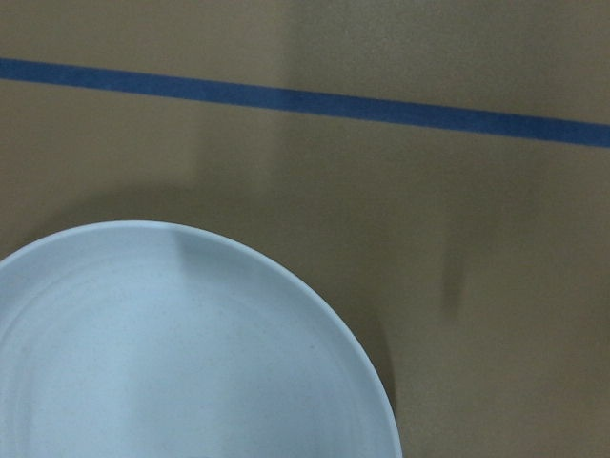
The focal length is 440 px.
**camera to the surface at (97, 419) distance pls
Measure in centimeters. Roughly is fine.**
22

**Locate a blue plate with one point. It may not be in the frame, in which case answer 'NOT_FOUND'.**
(172, 354)

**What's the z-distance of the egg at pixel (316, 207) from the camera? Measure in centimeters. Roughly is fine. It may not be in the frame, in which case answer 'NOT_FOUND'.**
NOT_FOUND

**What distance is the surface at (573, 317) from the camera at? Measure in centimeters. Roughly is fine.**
20

